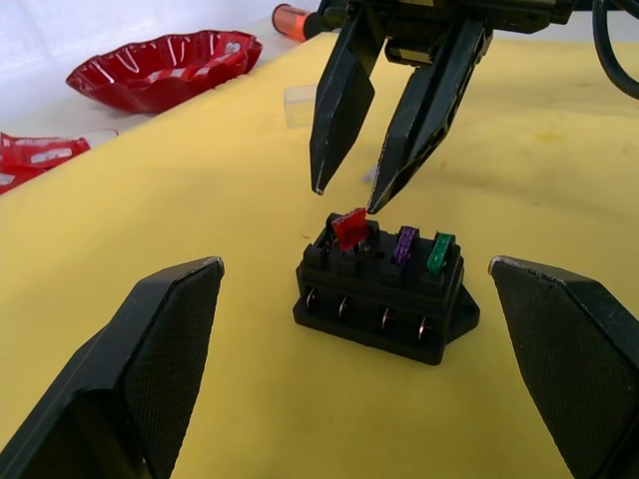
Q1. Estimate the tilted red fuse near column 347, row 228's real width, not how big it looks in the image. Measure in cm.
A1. Maybe 1.5cm.

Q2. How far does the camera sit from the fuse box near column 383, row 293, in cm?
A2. Close to 15.2cm.

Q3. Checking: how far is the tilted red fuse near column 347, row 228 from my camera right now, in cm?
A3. About 16.4cm.

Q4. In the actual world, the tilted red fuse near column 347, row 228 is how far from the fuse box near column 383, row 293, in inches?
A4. It's about 1.2in.

